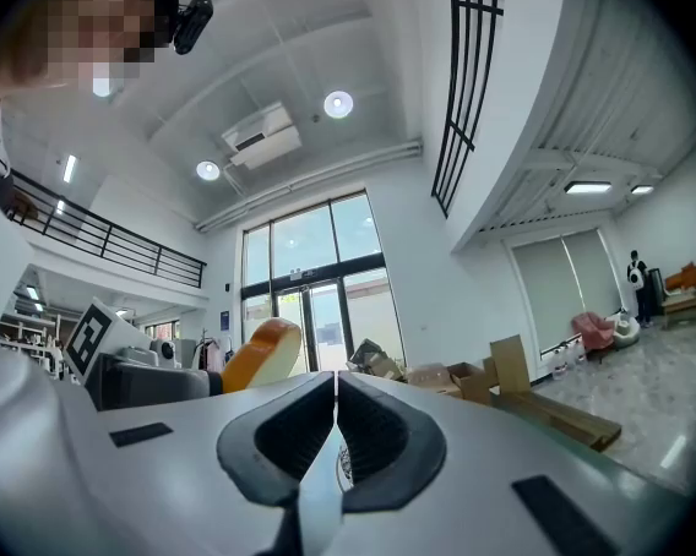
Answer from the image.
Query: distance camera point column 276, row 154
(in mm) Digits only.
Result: 3518
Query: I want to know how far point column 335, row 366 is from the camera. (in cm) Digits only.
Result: 331.9
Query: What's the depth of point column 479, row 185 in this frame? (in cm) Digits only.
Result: 171.3
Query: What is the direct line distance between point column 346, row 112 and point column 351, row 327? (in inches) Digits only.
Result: 155.2
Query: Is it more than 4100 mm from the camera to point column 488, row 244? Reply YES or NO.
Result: NO.
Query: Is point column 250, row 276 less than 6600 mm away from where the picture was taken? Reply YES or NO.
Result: YES.
